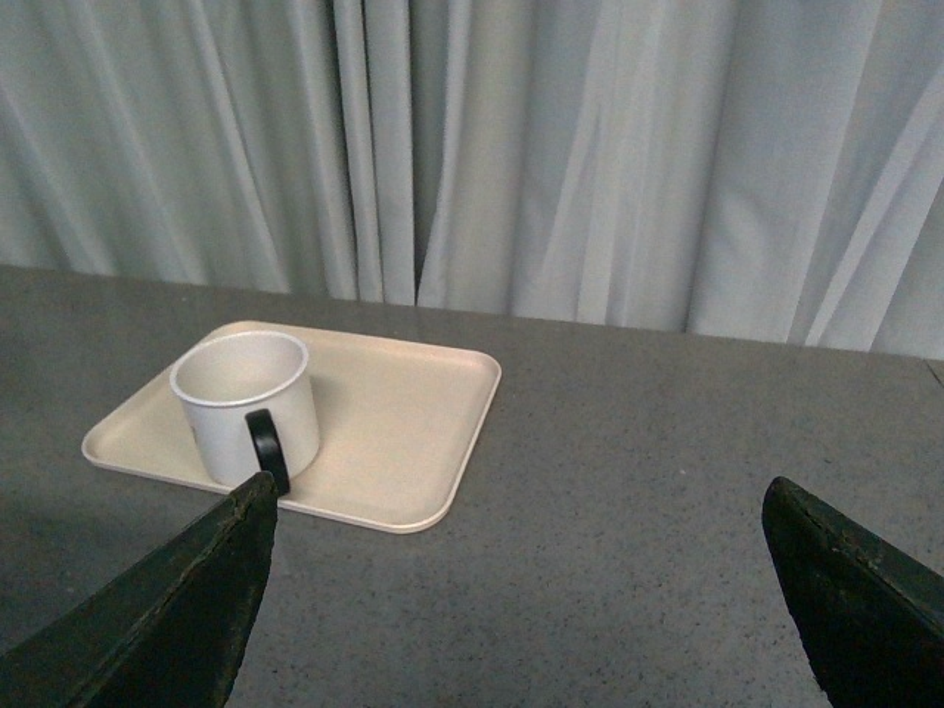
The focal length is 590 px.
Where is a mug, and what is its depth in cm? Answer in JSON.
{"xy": [241, 384], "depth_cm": 44.8}
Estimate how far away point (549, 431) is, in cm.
48.2
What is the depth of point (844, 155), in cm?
46.9
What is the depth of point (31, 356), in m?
0.589
